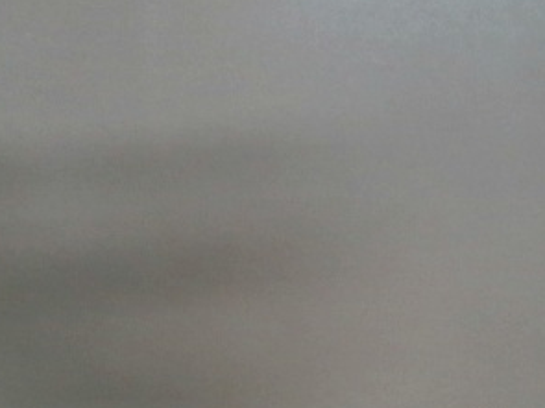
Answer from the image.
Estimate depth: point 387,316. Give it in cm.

It's 61.5 cm away.

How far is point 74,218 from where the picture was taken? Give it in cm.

About 61.3 cm from the camera.

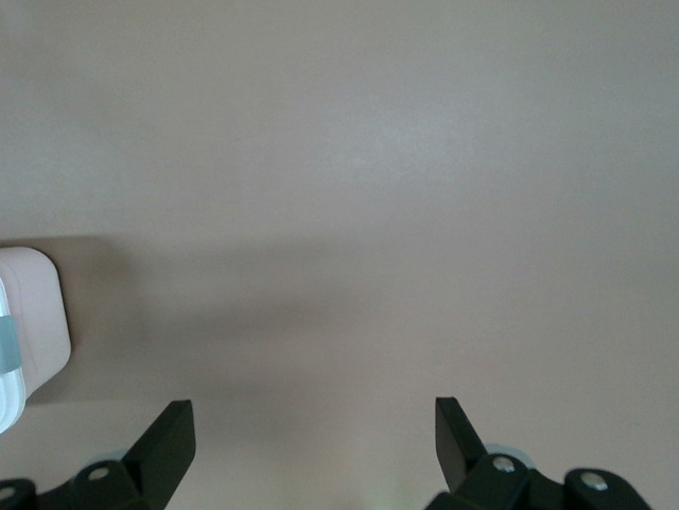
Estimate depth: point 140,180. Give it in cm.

It's 57.9 cm away.

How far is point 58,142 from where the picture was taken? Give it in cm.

About 57.1 cm from the camera.

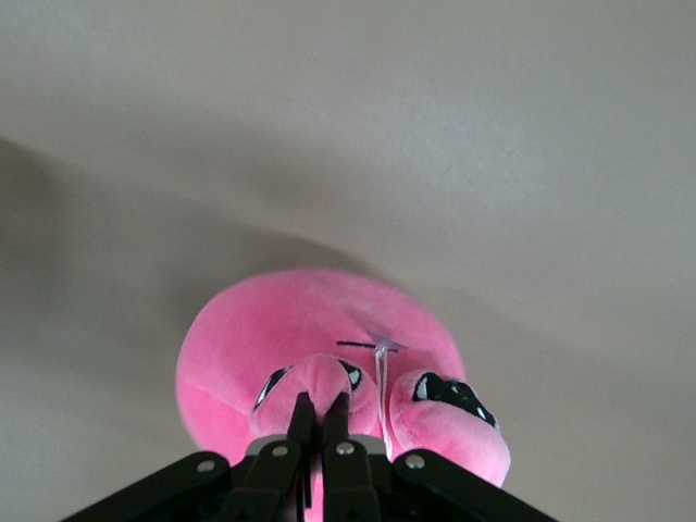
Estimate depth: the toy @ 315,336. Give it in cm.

It's 28.8 cm away.

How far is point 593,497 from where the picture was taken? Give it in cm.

About 44.3 cm from the camera.

